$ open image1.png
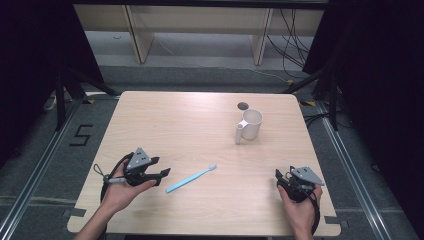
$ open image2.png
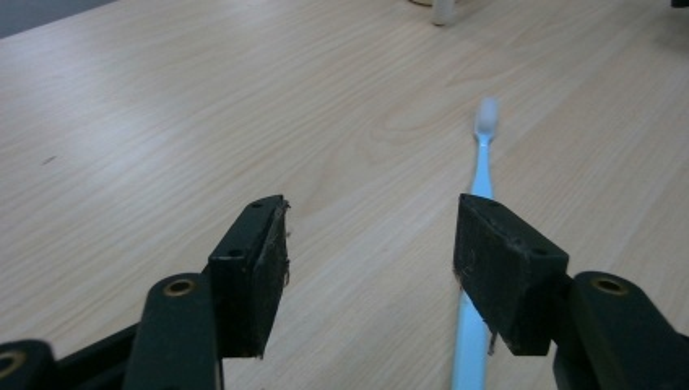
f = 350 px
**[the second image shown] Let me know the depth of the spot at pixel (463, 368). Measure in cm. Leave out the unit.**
15

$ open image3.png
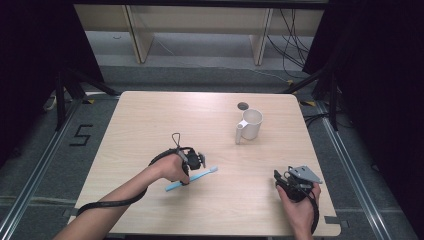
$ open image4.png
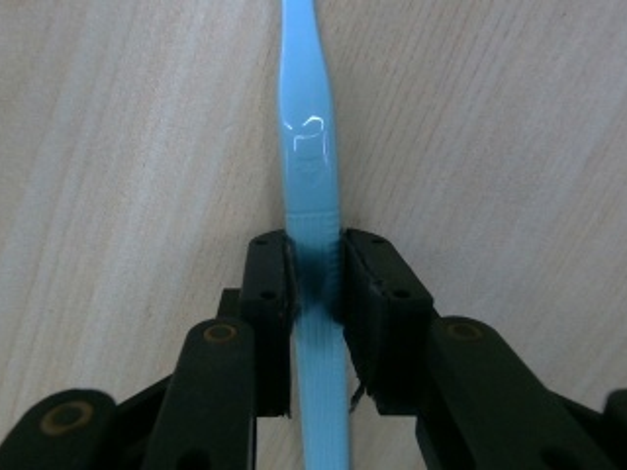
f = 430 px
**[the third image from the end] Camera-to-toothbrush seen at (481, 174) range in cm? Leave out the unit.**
21

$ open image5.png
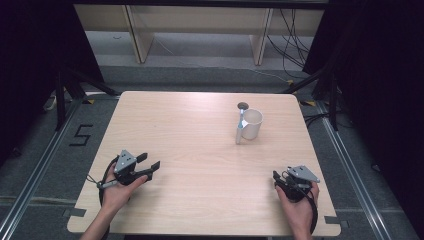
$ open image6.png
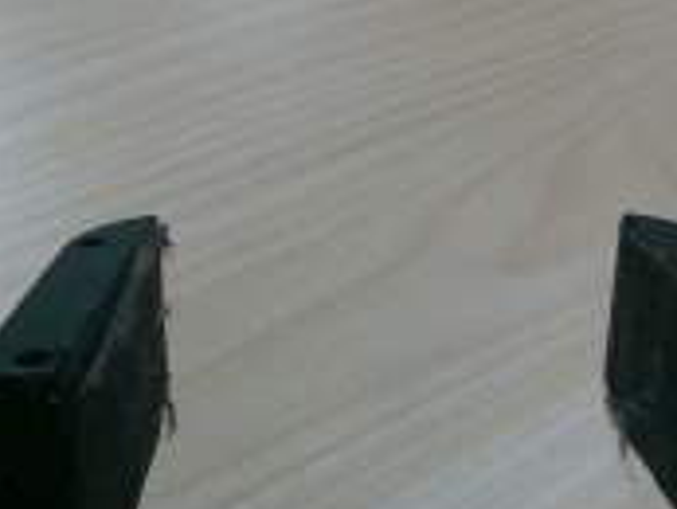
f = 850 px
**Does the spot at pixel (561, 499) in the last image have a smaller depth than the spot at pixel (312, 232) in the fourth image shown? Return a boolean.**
False

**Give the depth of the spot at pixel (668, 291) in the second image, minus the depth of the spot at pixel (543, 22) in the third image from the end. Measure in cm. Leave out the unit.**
7

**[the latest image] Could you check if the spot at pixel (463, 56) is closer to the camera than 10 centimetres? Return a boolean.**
False

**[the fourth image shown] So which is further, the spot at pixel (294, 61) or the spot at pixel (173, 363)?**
spot at pixel (173, 363)

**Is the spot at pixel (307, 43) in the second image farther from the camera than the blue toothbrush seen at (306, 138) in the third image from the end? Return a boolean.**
True

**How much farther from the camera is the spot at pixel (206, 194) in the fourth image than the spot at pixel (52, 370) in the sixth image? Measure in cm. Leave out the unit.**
3

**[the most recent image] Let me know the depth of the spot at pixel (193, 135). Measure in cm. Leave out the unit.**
21

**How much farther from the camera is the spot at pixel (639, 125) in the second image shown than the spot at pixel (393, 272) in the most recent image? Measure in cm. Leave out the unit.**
6

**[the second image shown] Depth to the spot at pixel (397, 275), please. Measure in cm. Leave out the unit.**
18

